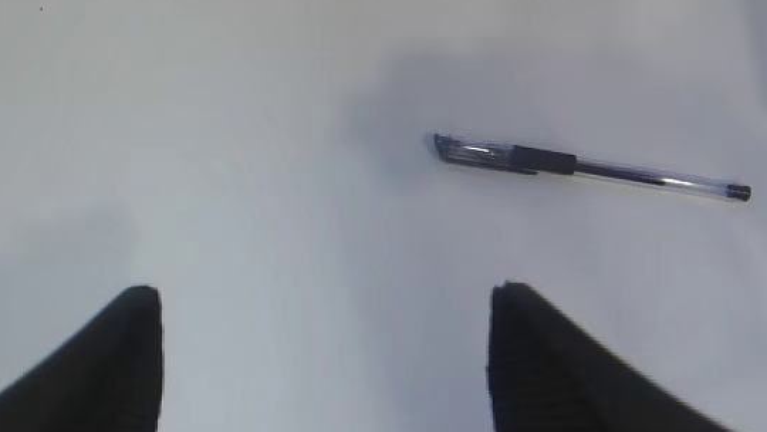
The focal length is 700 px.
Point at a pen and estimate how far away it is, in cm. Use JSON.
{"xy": [465, 152], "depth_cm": 33.9}
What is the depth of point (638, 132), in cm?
34.6
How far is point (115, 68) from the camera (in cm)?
35.8
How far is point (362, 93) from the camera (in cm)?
35.3
